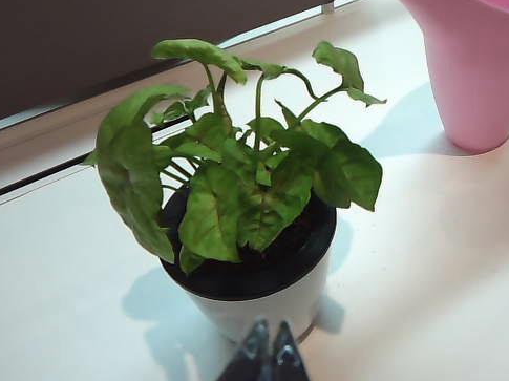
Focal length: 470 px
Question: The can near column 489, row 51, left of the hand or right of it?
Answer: Right.

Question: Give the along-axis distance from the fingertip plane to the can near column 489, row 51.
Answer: Around 35.2 cm to go.

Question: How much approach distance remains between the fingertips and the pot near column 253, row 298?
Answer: Around 15.7 cm forward.

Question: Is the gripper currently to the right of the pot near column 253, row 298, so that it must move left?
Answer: yes

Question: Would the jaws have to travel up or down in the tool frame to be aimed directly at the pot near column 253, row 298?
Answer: Go down.

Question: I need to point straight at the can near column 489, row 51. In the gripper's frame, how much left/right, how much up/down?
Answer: The gripper should go 15.7 cm right and 5.2 cm down.

